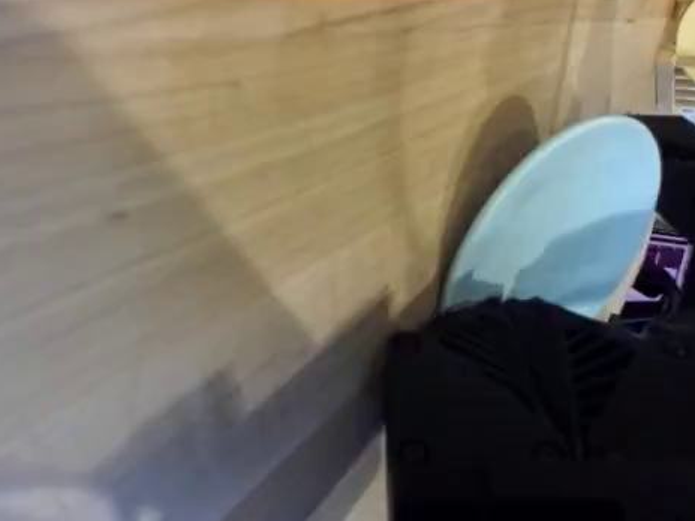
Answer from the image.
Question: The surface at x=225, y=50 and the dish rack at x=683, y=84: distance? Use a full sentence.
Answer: The straight-line distance between the surface at x=225, y=50 and the dish rack at x=683, y=84 is 59.1 cm.

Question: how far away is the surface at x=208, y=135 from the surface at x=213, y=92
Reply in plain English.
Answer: Straight-line distance, the surface at x=213, y=92 to the surface at x=208, y=135: 0.6 cm.

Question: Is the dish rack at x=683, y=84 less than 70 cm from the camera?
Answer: yep

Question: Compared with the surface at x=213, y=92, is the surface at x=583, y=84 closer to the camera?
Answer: nope

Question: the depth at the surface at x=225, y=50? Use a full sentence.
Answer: The z-distance from the camera to the surface at x=225, y=50 is 8.2 cm.

